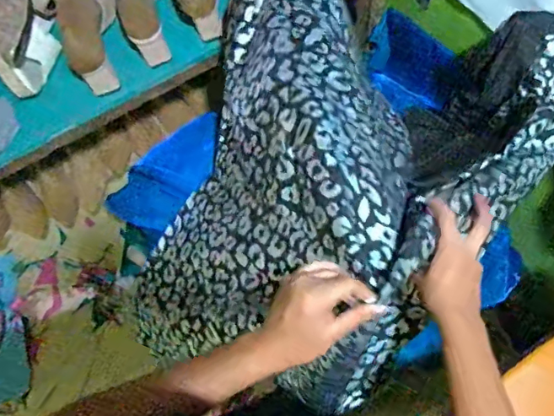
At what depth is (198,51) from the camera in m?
0.906

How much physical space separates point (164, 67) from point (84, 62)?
0.123 metres

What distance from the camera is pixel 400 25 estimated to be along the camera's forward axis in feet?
3.553

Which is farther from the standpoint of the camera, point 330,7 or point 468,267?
point 330,7

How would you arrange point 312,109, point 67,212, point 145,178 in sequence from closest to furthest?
1. point 312,109
2. point 145,178
3. point 67,212

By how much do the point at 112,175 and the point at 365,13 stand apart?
29.50 inches

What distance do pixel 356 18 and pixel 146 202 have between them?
60.1cm

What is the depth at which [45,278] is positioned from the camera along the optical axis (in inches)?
57.75

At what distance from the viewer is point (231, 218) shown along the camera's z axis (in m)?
0.732

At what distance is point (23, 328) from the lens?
1.463m

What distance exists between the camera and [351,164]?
0.541 meters

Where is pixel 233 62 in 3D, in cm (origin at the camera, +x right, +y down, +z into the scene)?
(-5.6, -20.3, 73.3)

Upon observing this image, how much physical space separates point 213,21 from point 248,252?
44.4 cm

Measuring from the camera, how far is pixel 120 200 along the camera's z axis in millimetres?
1022

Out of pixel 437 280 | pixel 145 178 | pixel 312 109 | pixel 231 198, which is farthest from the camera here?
pixel 145 178

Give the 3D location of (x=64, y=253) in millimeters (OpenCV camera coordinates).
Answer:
(-593, 135, 1488)

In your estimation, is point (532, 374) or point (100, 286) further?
point (100, 286)

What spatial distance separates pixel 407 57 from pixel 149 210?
0.638m

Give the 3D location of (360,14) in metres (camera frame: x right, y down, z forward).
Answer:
(0.188, -0.419, 1.113)

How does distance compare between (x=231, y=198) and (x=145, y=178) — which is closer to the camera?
(x=231, y=198)

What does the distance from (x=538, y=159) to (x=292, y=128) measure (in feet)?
1.114

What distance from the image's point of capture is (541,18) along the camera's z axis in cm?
72.5

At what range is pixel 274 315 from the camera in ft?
1.431
